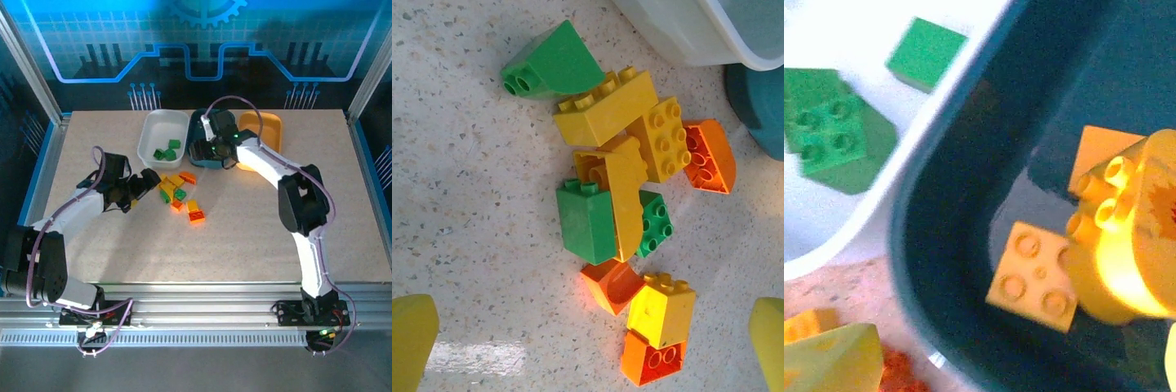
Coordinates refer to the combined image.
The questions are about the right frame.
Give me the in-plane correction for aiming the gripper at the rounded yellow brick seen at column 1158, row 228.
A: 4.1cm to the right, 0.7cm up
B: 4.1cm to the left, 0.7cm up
A: 4.1cm to the right, 0.7cm up

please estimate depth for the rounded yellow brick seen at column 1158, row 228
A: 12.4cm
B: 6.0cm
A: 12.4cm

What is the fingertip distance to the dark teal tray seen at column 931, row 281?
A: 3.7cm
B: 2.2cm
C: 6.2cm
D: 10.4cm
C: 6.2cm

